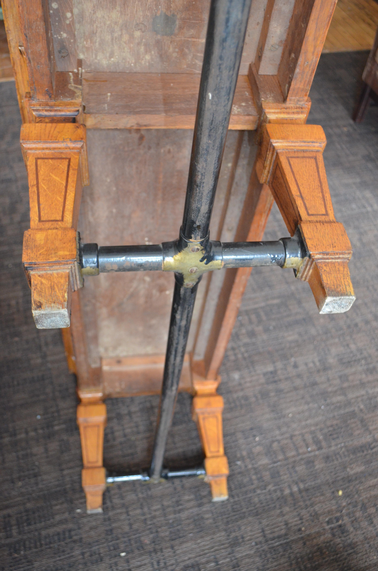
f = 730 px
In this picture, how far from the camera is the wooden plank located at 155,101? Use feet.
4.6
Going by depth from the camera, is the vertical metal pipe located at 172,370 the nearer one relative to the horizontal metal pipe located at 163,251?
no
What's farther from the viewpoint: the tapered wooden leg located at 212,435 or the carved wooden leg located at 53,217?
tapered wooden leg
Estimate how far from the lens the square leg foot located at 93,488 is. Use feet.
6.9
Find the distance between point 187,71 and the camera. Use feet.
4.7
